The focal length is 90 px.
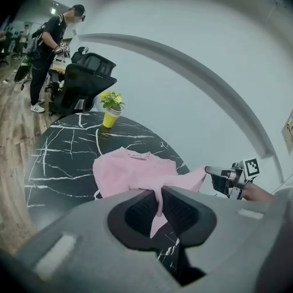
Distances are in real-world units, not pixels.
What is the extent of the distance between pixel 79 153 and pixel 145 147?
1.068 feet

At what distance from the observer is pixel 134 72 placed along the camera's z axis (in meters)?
0.92

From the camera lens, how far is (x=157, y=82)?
0.85 m

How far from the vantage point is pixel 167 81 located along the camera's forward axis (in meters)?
0.80

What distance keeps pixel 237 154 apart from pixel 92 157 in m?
1.27

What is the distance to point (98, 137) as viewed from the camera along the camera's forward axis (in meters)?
0.34

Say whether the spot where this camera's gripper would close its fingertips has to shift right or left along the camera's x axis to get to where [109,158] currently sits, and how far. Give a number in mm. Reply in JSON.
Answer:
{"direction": "left", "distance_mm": 148}

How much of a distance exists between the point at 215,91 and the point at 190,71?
334mm

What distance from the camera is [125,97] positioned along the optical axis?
1071 millimetres

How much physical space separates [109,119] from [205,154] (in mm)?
982

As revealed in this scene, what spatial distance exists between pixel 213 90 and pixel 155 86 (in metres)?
0.64

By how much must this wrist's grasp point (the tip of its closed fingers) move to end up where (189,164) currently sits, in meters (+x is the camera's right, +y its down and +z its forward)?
(0.493, 0.174, 0.853)

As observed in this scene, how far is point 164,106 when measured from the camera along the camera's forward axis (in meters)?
0.90

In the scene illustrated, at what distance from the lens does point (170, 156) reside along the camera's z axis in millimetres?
586

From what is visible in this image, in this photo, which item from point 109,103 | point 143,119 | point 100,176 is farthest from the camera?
point 143,119

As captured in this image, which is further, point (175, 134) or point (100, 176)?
point (175, 134)

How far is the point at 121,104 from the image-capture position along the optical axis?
37.7 centimetres

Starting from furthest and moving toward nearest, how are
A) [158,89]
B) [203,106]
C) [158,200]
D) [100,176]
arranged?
[158,89] → [203,106] → [100,176] → [158,200]

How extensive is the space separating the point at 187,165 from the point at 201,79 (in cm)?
100.0

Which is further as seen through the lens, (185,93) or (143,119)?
(143,119)

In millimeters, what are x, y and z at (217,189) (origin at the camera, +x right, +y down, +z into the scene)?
(266, 167, 246)

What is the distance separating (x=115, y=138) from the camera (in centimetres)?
40.0

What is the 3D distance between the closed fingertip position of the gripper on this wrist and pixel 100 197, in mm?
187

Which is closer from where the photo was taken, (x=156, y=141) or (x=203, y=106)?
(x=156, y=141)

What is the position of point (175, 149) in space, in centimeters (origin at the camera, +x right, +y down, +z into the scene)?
(34.8, 3.8, 98.4)

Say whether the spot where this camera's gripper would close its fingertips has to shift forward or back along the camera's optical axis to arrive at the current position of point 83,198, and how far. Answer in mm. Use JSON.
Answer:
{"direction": "forward", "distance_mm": 62}

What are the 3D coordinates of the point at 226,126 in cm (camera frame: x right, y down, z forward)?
(83.4, -20.6, 66.7)
